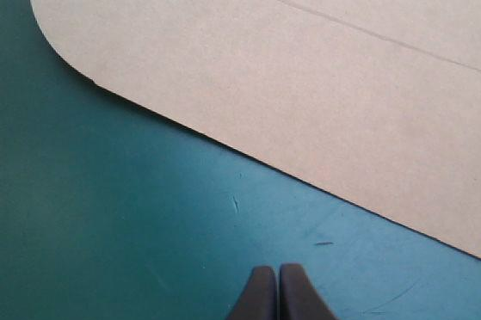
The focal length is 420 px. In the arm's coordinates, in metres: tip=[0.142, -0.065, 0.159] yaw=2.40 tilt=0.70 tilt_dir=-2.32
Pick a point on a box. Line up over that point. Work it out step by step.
Box: pixel (344, 85)
Where the gripper would land: (275, 313)
Error right in the image ≈ 0.045 m
Error up in the image ≈ 0.128 m
Image right, in the arm's axes = (cos(yaw), sin(yaw)) = (cos(2.40), sin(2.40)) = (-0.737, 0.675)
Image up, in the arm's axes = (-sin(yaw), cos(yaw)) = (-0.675, -0.737)
Move = error right × image right + error up × image up = 0.045 × (-0.737, 0.675) + 0.128 × (-0.675, -0.737) = (-0.120, -0.064) m
New position = tip + move = (0.142, -0.065) + (-0.120, -0.064) = (0.022, -0.129) m
Length of the move = √((-0.120)² + (-0.064)²) = 0.136 m
Already lined up (within 0.02 m)? 0.136 ≥ 0.02, so no
